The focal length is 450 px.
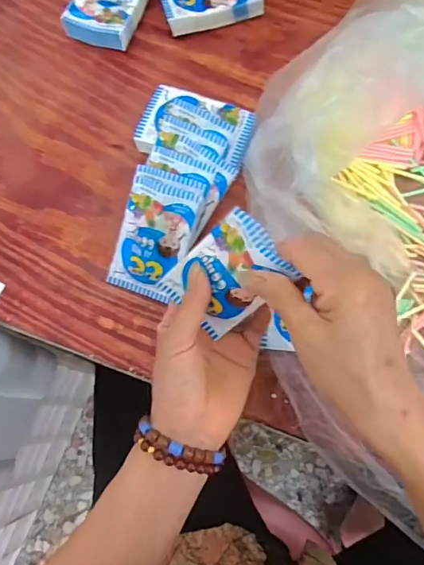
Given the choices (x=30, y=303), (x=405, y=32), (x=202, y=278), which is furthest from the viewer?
(x=30, y=303)

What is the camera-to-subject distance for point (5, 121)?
47.9cm

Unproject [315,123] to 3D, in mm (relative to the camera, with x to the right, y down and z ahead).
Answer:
(83, -128, 362)

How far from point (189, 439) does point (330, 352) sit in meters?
0.120

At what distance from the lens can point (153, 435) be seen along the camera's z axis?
1.024ft

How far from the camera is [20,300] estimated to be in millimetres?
425

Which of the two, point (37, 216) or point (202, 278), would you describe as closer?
point (202, 278)

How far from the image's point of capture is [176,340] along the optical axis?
1.085 ft

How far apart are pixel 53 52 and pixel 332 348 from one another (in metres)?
0.454

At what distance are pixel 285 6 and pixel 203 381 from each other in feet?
1.453

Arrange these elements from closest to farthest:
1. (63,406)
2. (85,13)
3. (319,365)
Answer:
(319,365) → (85,13) → (63,406)

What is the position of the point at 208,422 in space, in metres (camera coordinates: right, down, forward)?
(-0.003, 0.098, 0.320)

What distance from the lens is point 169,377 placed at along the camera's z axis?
0.325 m

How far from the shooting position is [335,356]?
26.2 centimetres

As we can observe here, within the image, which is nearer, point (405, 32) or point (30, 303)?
point (405, 32)

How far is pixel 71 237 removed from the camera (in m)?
0.443

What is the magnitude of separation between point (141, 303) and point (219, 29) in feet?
1.065

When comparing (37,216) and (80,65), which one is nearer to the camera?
(37,216)

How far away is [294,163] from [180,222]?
0.111 m

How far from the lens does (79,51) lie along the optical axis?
500 millimetres

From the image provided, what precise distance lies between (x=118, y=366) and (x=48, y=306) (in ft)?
0.289

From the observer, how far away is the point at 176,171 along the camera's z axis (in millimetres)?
414

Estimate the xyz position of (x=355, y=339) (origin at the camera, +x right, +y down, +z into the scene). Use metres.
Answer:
(0.081, 0.032, 0.256)
